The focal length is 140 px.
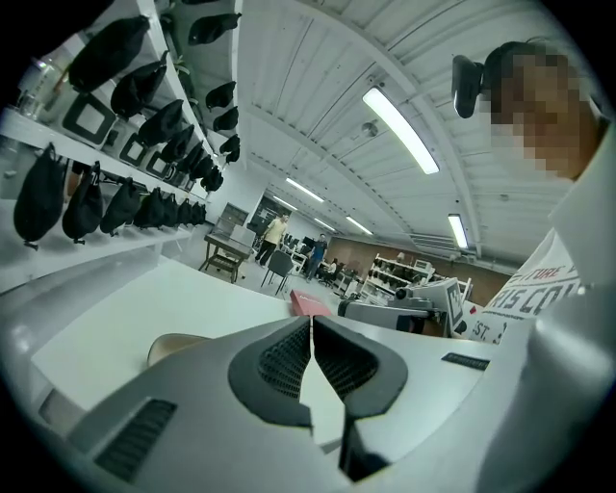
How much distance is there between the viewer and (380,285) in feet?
13.094

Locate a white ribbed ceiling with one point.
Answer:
(290, 88)

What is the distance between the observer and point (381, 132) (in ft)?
5.057

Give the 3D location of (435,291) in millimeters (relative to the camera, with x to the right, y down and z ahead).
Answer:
(179, 66, 164)

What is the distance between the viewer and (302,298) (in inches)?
25.80

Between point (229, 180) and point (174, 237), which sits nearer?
point (174, 237)

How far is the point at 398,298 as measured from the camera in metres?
0.201

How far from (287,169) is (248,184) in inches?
52.83

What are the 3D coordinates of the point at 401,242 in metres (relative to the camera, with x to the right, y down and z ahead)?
(3.087, -0.093, 4.386)

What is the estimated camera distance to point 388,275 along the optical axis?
3926mm

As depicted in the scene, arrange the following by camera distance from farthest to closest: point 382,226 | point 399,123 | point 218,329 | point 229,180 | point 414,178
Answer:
point 382,226 > point 229,180 > point 414,178 > point 399,123 > point 218,329

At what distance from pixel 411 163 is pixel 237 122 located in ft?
7.532

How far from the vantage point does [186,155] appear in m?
0.715

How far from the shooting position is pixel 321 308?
0.636 metres

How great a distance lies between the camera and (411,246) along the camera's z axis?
13.762 feet

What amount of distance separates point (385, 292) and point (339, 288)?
4.998ft

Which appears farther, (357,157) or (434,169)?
(357,157)

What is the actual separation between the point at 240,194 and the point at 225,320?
4.617 metres
